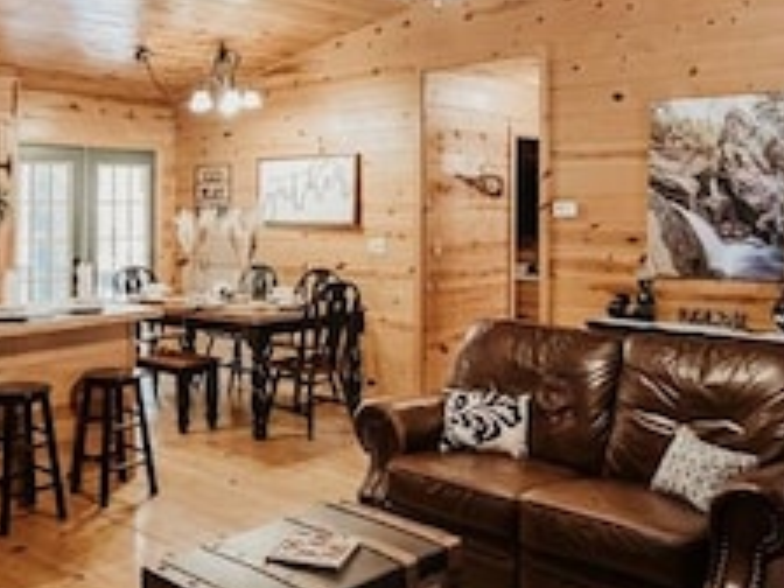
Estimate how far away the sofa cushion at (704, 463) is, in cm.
326.3
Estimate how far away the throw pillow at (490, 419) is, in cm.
388.7
